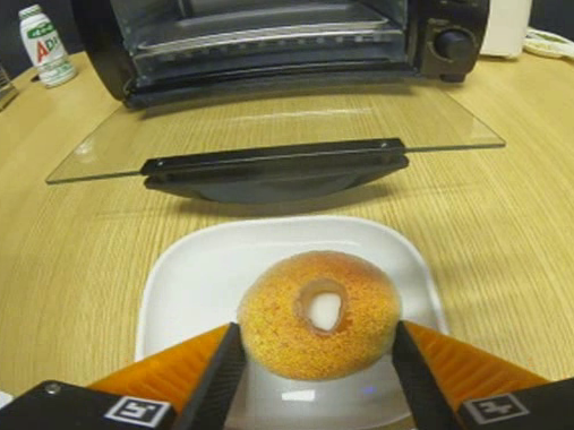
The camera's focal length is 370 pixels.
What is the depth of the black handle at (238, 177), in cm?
20.2
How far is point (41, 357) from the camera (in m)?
0.14
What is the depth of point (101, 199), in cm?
24.0
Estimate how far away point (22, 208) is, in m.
0.24
